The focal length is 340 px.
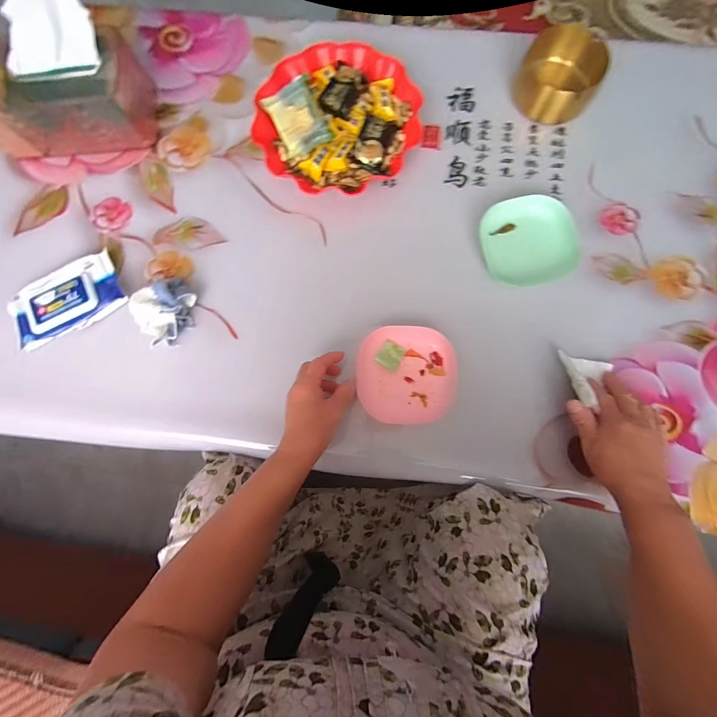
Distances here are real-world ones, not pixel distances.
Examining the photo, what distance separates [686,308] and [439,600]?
49.8 cm

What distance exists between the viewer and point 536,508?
436 mm

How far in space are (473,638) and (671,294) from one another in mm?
502

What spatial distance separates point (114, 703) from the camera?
195 millimetres

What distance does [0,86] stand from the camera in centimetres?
45.1

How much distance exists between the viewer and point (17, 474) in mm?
897

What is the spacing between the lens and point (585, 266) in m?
0.467

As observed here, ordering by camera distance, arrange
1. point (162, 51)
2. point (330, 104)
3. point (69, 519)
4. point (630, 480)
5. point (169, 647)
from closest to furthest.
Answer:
point (169, 647), point (630, 480), point (330, 104), point (162, 51), point (69, 519)

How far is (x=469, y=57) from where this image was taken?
530 mm

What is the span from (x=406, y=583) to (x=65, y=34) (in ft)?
2.714

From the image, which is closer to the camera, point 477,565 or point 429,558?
point 477,565

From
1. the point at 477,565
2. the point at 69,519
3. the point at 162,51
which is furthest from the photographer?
the point at 69,519

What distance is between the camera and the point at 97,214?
511 millimetres

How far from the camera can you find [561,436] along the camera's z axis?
0.442 meters

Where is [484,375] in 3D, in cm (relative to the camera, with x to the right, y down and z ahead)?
(19.2, 2.6, 51.7)

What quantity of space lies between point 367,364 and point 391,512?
297mm

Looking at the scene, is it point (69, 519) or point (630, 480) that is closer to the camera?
point (630, 480)

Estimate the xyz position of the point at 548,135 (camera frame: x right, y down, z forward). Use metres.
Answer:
(0.284, -0.334, 0.507)

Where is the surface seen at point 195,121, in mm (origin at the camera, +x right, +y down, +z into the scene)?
(-257, -373, 533)

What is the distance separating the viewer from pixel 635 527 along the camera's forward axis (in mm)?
335

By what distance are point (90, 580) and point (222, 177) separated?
0.876 metres

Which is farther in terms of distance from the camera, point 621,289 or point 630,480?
point 621,289

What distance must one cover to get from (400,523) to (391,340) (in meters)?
0.315
